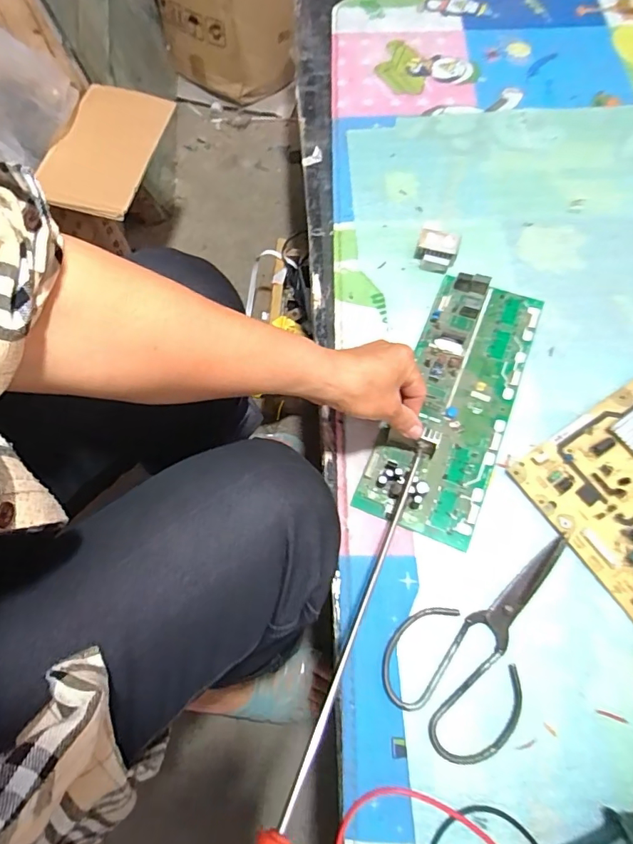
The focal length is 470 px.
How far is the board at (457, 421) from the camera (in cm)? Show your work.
Edges: (504, 290), (407, 529)
Actual size ≈ 25.9 cm
Apparent size = √((504 − 407)² + (529 − 290)²) = 258 px
Depth = focal length × actual size ÷ apparent size = 470 × 25.9 ÷ 258 = 47.2 cm
